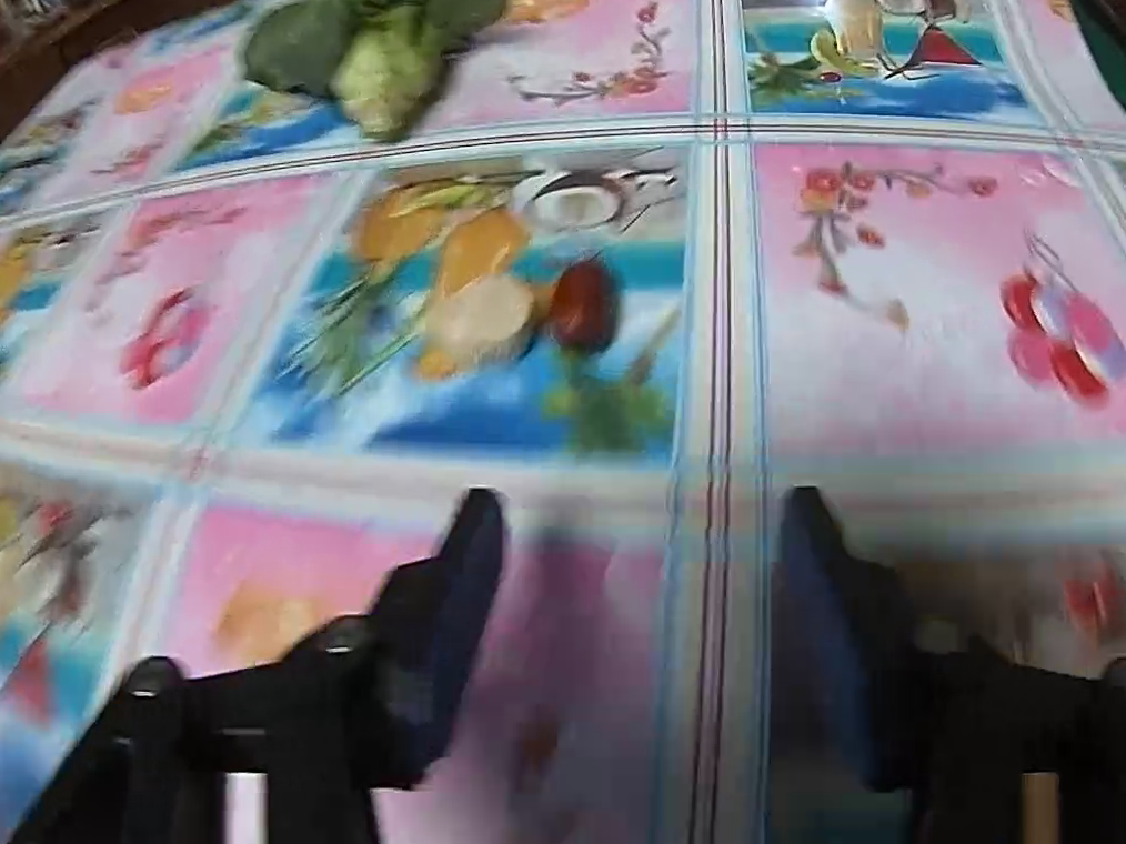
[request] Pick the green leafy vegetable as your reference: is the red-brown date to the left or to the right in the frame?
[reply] Right.
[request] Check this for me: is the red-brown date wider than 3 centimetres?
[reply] No.
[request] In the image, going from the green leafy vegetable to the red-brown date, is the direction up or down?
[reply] Down.
